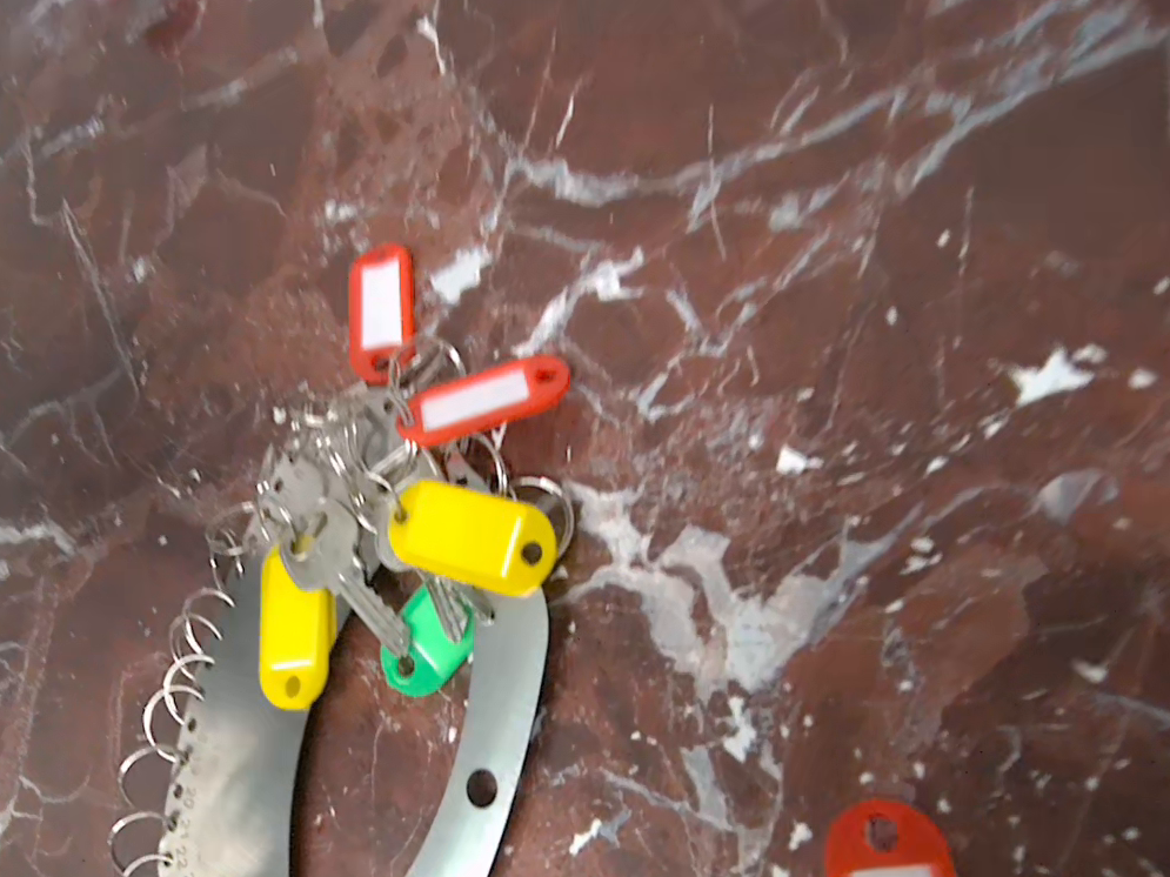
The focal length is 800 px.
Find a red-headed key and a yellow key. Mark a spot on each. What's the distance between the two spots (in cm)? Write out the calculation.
Red-headed key: at (516, 387), depth ≈ 21.2 cm
Yellow key: at (477, 539), depth ≈ 20.3 cm
Difference across the image ≈ 3.9 cm
Depth difference = 21.2 − 20.3 = 0.9 cm
Straight-line distance = √(difference across the image² + depth difference²) = √(3.9² + 0.9²) = 4.0 cm
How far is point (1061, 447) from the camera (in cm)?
15.5
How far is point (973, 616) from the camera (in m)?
0.156
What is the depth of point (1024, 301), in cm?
16.4
